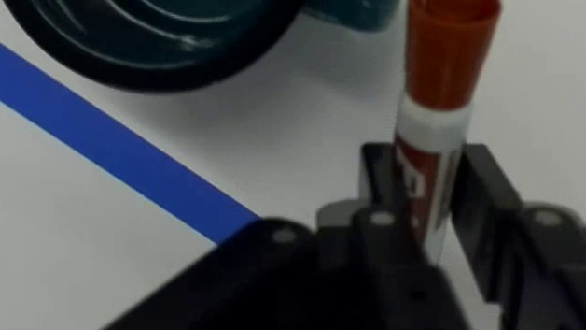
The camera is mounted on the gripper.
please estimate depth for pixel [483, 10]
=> 14.1 centimeters or so.
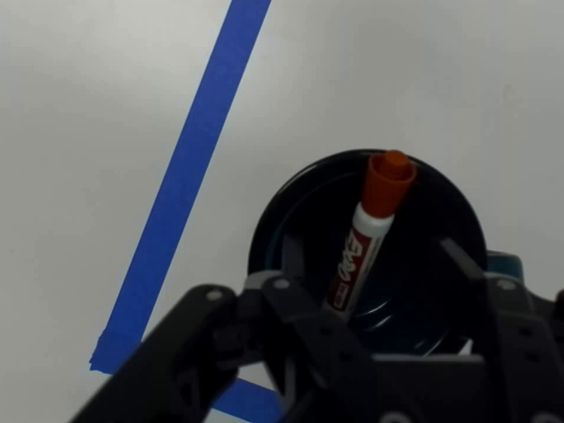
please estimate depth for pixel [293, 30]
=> 27.3 centimeters or so.
